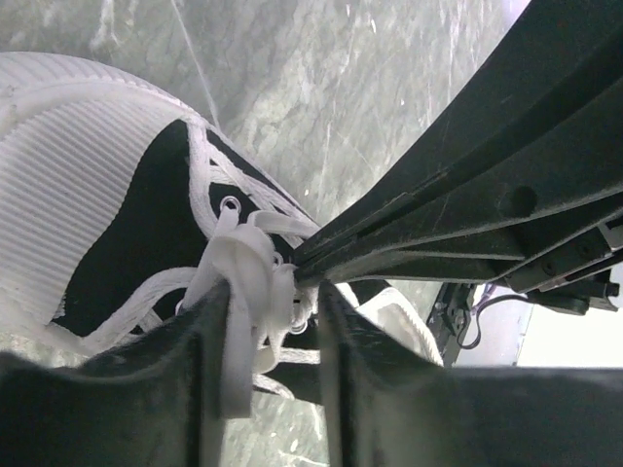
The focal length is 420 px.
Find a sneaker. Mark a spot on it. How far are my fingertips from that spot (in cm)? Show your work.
Where the fingertips would meet: pixel (277, 285), depth ≈ 14.9 cm
Sneaker: pixel (70, 221), depth ≈ 11.4 cm
Ahead = object depth - fingertip depth = 11.4 - 14.9 = -3.5 cm
Right of the fingertips ≈ -5.5 cm
Down from the fingertips ≈ -2.1 cm
Distance = sqrt(ahead^2 + right^2 + down^2) = sqrt((-3.5)^2 + (-5.5)^2 + (-2.1)^2) = 6.8 cm
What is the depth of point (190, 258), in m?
0.142
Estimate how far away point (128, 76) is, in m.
0.130
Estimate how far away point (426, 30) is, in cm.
34.6
